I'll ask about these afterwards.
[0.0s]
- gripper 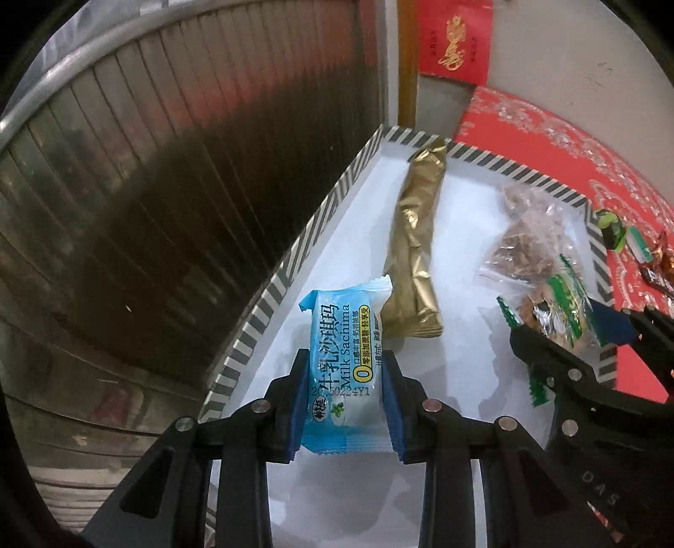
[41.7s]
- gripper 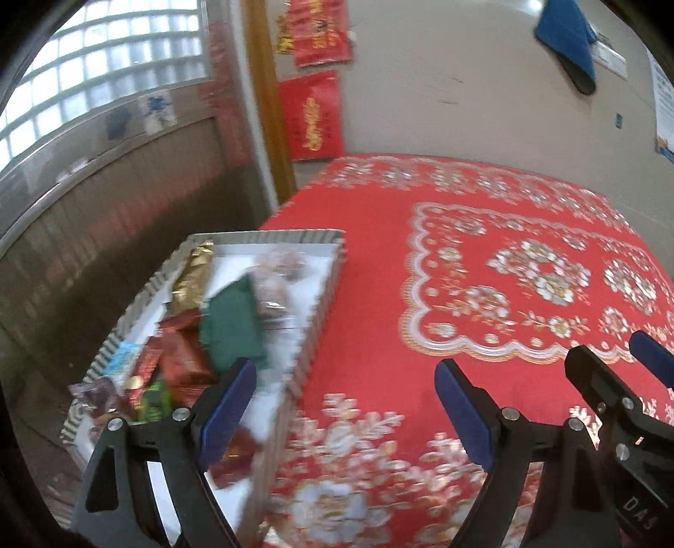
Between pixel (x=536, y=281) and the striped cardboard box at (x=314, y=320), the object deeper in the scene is pixel (x=536, y=281).
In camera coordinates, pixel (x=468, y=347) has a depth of 0.20 m.
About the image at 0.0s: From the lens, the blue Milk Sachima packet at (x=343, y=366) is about 0.11 m away.
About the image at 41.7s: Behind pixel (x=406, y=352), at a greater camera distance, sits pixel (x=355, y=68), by 0.28 m.
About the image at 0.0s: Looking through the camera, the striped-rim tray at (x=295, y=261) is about 0.15 m away.
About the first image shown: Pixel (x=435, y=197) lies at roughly 0.18 m from the camera.
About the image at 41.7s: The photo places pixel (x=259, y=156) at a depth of 0.62 m.
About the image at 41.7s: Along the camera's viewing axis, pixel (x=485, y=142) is 0.52 m out.
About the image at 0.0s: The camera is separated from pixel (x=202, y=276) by 0.28 m.
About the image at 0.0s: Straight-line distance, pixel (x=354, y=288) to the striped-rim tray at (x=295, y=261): 0.04 m.
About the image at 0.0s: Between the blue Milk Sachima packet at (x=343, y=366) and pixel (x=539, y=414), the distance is 0.13 m.
